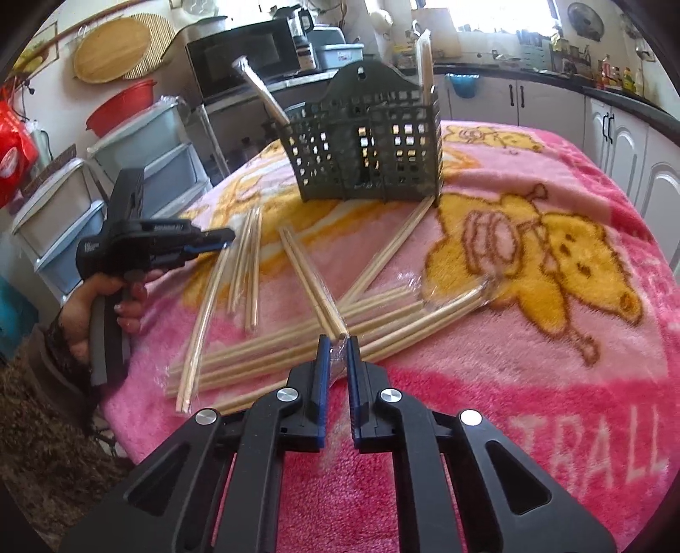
Prompt: Looking at this photo, what's the depth of the dark green perforated utensil caddy at (367, 149)?
Response: 241 mm

Prompt: what is distance of the pink cartoon-print blanket at (531, 374) to the camera
Response: 109 mm

Prompt: How far would I have to move to get from pixel (519, 309) to the pink cartoon-print blanket at (531, 374) in a straight line?
Response: 47 mm

Prompt: Distance between the dark green perforated utensil caddy at (367, 149) and pixel (329, 69) please
Response: 1256 mm

